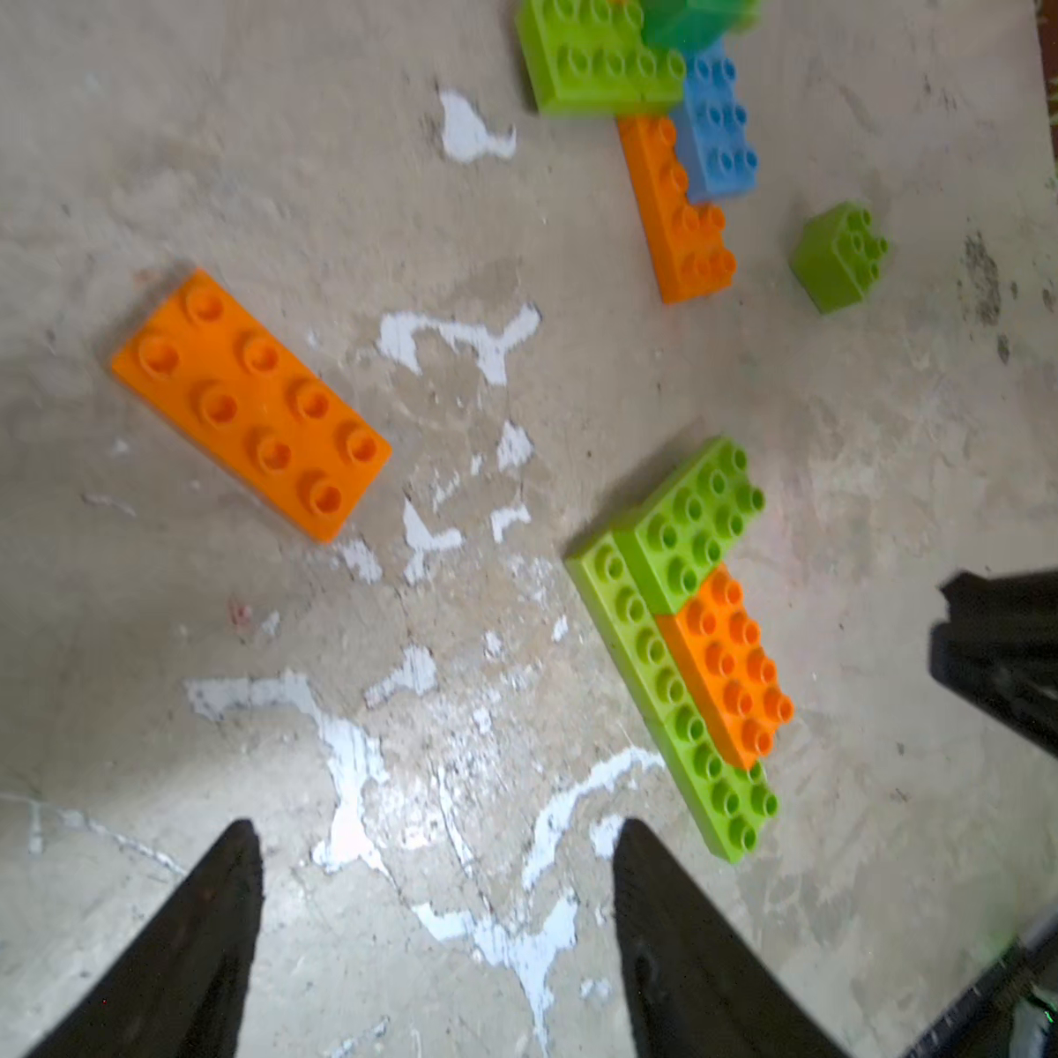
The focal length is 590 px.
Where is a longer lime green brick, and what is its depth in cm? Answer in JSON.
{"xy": [729, 799], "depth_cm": 21.8}
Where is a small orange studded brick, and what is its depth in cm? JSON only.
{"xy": [711, 637], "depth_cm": 20.8}
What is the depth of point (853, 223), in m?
0.267
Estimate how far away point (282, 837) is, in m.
0.153
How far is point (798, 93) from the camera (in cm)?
29.0
